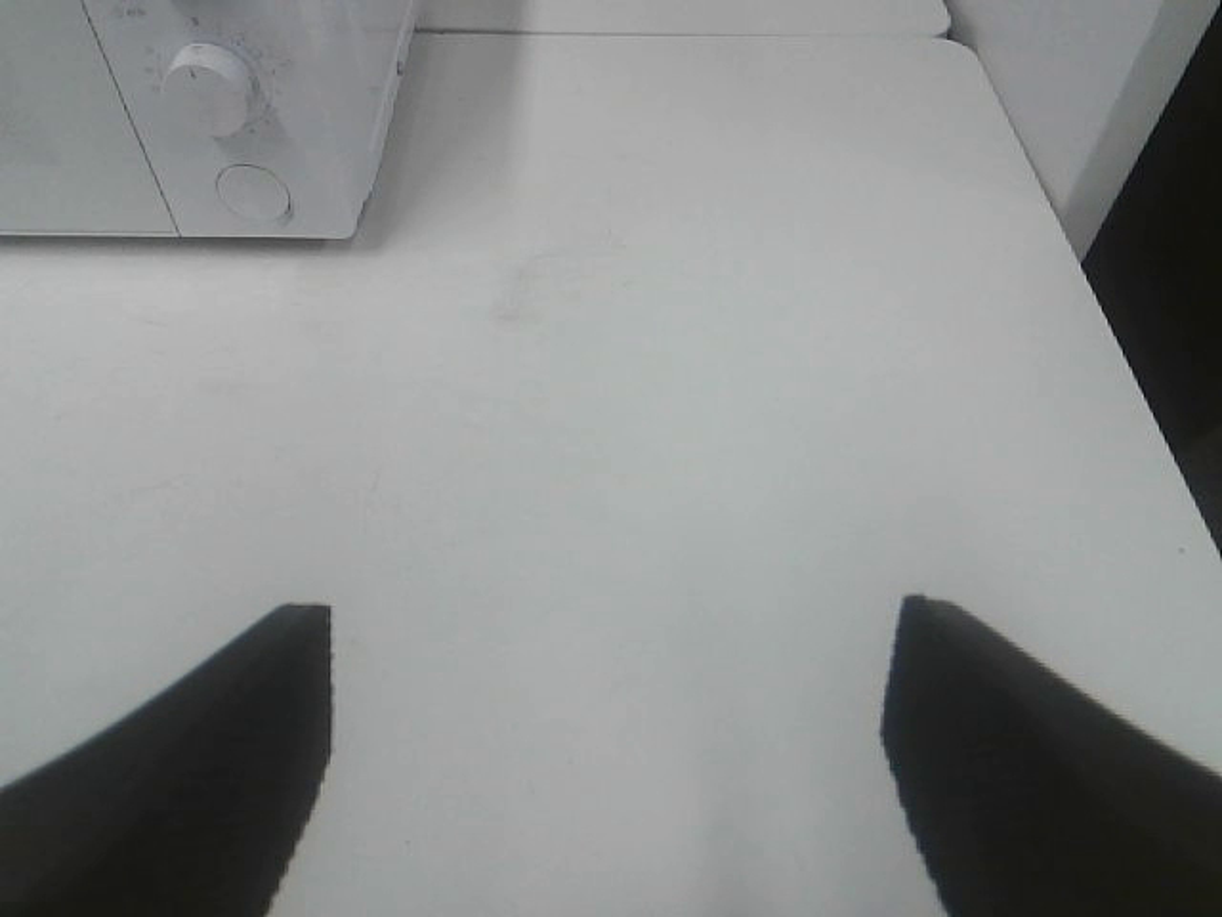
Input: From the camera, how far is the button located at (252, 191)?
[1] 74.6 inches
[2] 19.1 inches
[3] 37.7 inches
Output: [2] 19.1 inches
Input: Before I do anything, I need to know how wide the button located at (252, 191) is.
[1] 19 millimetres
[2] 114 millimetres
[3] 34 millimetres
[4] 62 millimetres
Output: [3] 34 millimetres
